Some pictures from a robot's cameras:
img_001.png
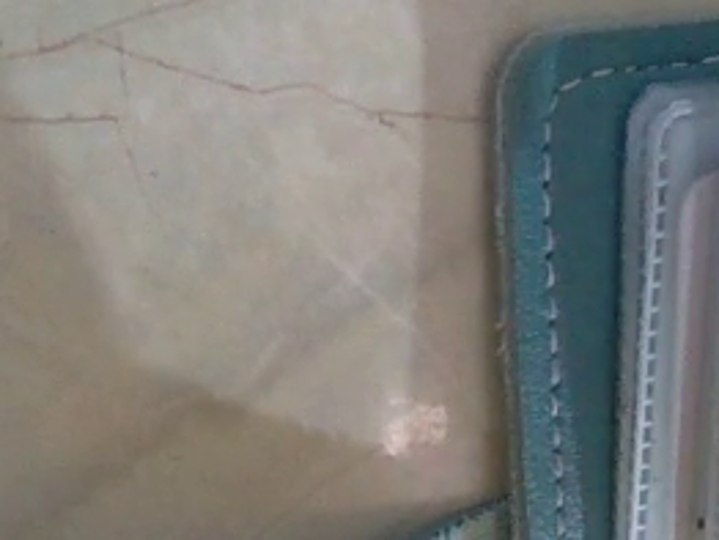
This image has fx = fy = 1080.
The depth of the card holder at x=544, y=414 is 9.2 centimetres.
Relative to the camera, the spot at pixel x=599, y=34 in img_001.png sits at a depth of 8.6 centimetres.
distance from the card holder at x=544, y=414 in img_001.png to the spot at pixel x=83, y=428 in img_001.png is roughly 3.9 centimetres
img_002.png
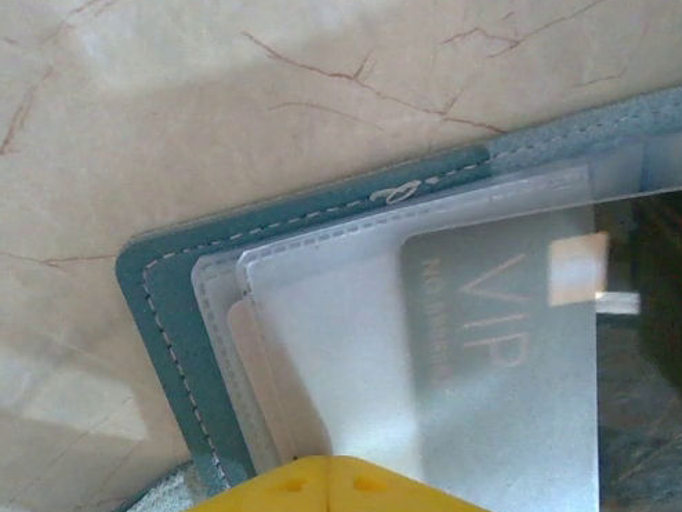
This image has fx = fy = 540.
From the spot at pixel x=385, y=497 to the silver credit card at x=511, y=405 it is 3.2 centimetres.
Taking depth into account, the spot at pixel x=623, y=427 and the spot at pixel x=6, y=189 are 10.8 centimetres apart.
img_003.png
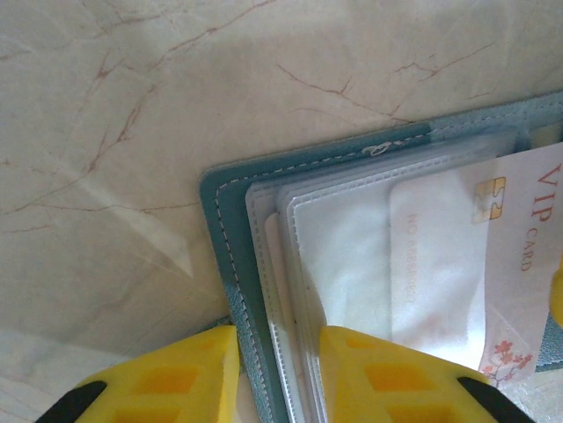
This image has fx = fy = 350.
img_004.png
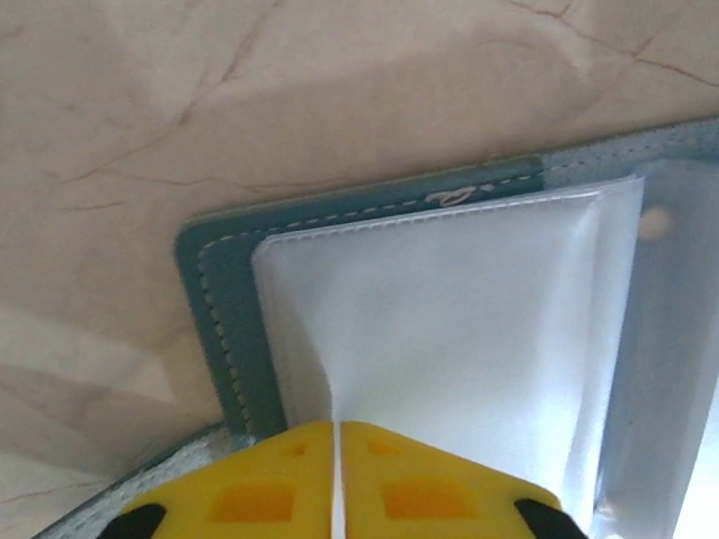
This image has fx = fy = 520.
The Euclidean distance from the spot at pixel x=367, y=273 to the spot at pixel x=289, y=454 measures 3.0 centimetres.
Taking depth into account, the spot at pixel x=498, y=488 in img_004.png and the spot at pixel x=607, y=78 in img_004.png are 6.3 centimetres apart.
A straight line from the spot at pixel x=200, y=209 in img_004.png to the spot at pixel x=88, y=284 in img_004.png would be 2.2 centimetres long.
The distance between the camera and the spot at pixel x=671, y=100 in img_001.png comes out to 8.5 centimetres.
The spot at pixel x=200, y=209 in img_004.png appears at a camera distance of 7.7 centimetres.
